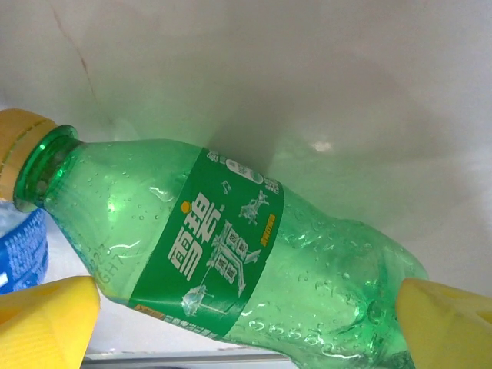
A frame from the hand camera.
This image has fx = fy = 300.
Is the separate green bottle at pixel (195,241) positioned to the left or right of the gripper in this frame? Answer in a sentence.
The side of the gripper that the separate green bottle at pixel (195,241) is on is the left.
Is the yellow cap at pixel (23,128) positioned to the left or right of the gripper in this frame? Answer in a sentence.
The side of the gripper that the yellow cap at pixel (23,128) is on is the left.
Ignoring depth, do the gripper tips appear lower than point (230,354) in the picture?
No.
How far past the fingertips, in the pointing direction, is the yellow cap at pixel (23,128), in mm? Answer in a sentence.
Measured along the approach axis, the fingertips are short of the yellow cap at pixel (23,128) by 24 mm.
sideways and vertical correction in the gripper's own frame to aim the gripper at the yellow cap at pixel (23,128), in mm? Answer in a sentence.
The sideways and vertical offset from the gripper's axis to the yellow cap at pixel (23,128) is 72 mm to the left and 45 mm up.
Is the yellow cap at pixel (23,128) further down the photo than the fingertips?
No.
